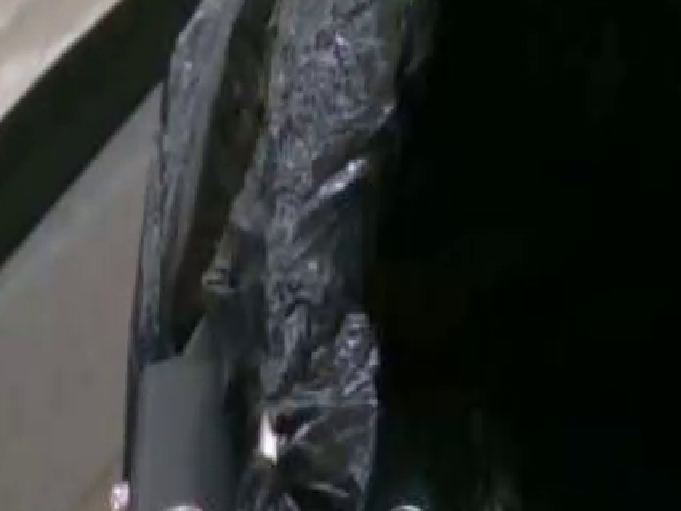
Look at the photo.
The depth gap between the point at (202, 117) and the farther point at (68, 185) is 14.1 in.
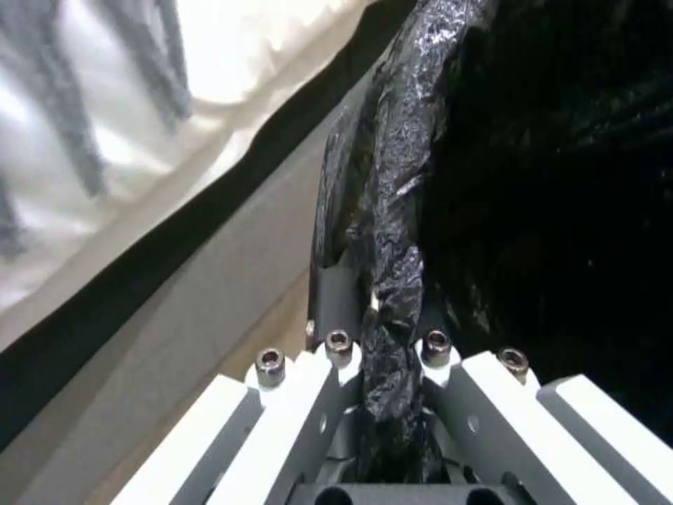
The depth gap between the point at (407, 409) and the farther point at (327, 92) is 17.9 in.
